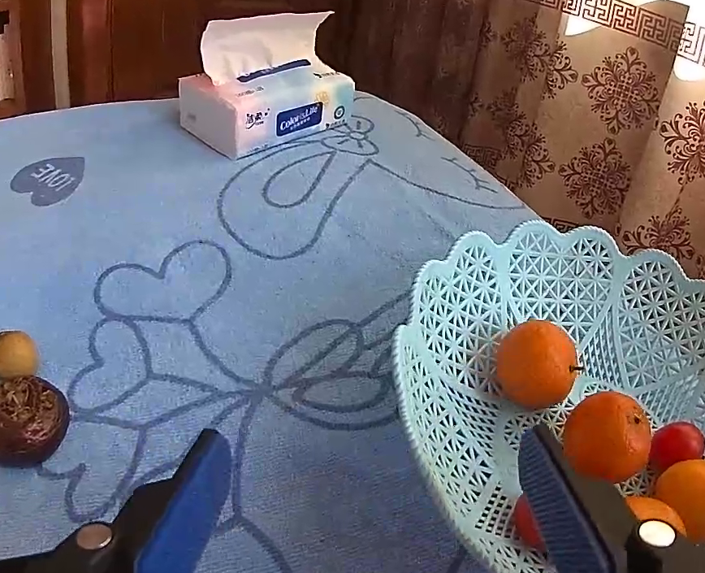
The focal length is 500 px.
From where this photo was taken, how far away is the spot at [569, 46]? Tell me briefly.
65.3 cm, roughly.

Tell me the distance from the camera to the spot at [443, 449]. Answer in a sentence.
That's 17.4 cm.

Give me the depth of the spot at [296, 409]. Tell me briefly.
Close to 20.4 cm.

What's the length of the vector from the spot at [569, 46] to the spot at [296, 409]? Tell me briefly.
Close to 71.1 cm.

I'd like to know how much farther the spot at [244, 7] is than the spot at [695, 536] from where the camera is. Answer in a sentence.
The spot at [244, 7] is 101.3 cm farther back.

